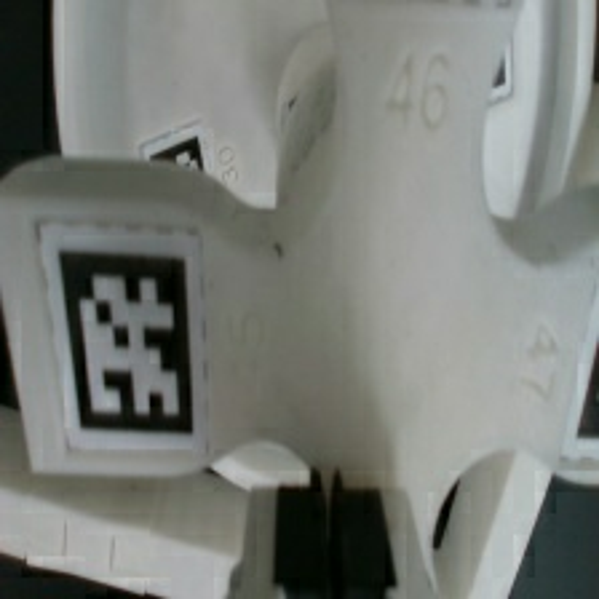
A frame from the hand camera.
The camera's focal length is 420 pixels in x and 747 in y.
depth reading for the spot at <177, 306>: 73 mm
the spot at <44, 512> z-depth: 186 mm
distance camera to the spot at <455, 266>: 74 mm
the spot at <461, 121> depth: 67 mm
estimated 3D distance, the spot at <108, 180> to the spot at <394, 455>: 57 mm
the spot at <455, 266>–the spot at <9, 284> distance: 75 mm
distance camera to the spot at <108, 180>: 70 mm
